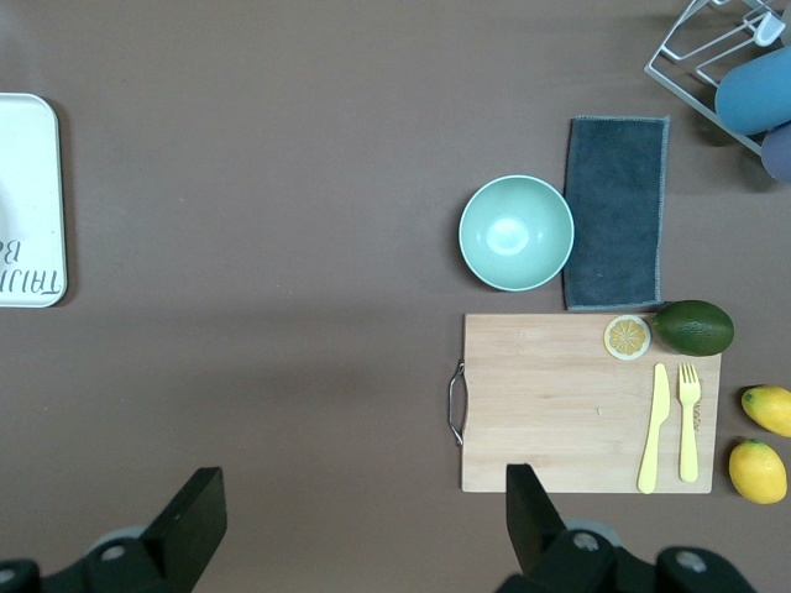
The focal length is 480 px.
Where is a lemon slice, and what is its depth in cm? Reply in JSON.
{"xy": [627, 334], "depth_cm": 60.2}
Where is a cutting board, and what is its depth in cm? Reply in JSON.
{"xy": [559, 407], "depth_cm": 61.4}
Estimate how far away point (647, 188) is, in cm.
59.4
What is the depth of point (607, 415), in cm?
61.4
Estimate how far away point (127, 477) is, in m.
0.642
